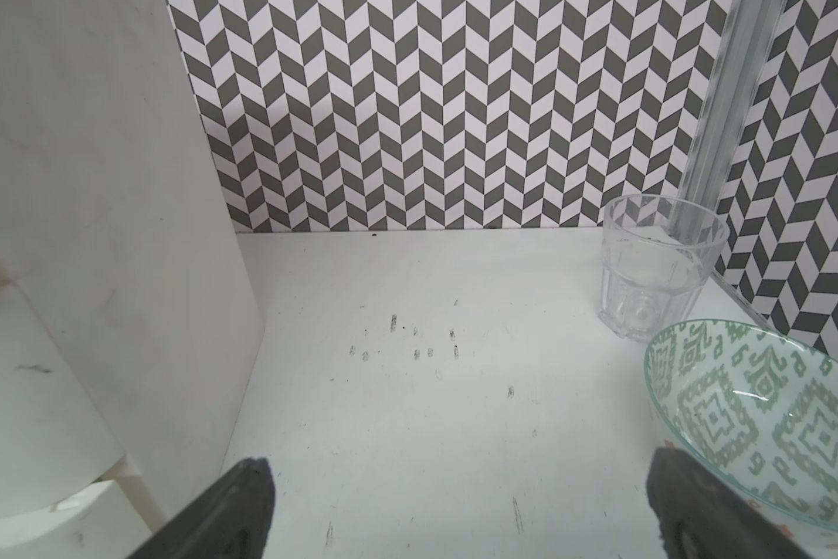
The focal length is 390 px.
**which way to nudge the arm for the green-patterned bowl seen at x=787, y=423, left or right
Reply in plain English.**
Hmm, right.

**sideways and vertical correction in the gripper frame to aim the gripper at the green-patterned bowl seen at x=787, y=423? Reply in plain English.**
You'd move 201 millimeters to the right and 99 millimeters down.

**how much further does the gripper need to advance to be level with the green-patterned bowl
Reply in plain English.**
96 millimeters in the pointing direction.

